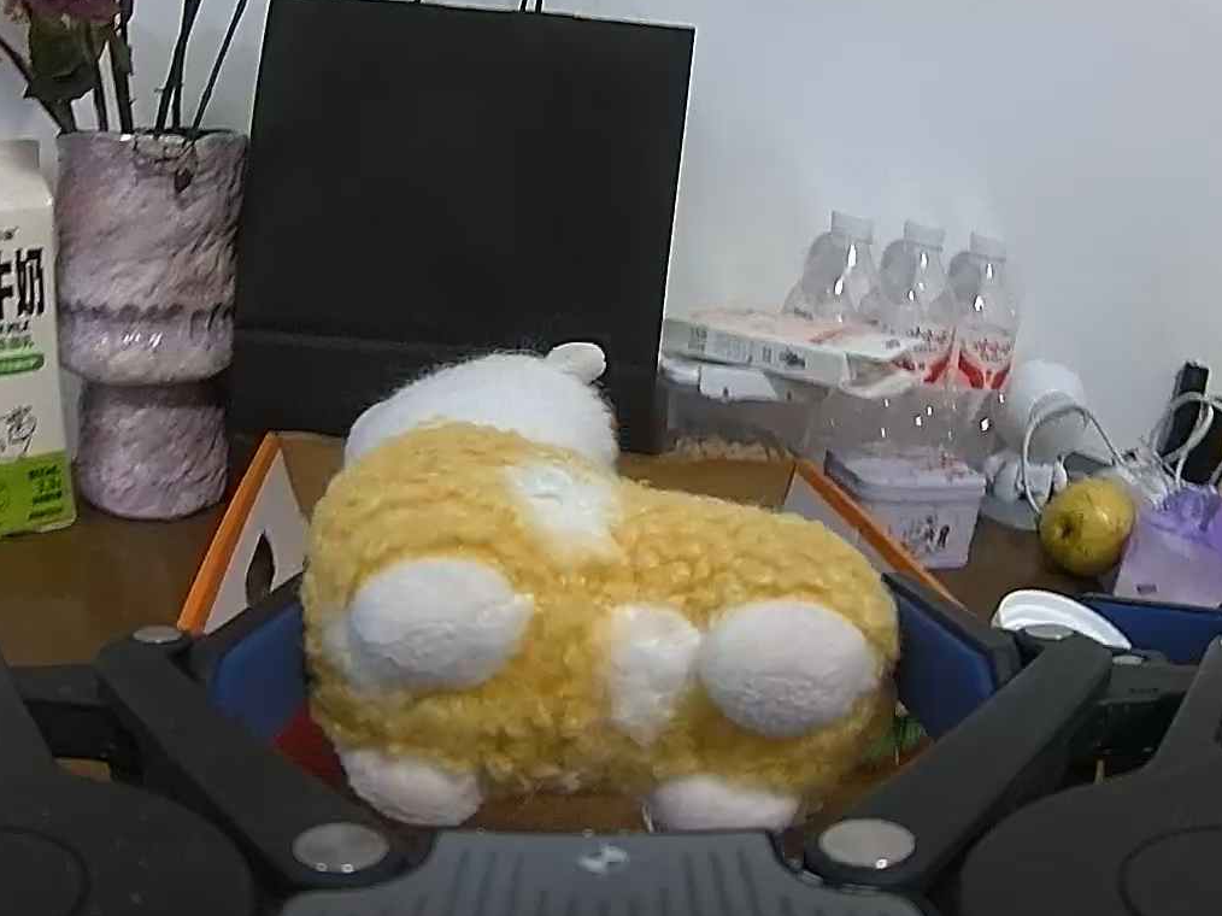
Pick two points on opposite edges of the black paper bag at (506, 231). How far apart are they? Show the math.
Actual span ≈ 25.1 cm
Edge pixels: (243, 207), (669, 246)
Span in pixels = √((669 − 243)² + (246 − 207)²) = 428 px
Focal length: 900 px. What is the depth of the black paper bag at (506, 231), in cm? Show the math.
Distance from the camera = focal length × actual span / span in pixels = 900 × 25.1 / 428 = 52.8 cm
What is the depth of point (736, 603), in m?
0.112
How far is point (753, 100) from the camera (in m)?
0.630
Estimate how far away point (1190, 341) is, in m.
0.747
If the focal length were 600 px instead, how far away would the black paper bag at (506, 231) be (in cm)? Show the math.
Distance from the camera = focal length × actual span / span in pixels = 600 × 25.1 / 428 = 35.2 cm
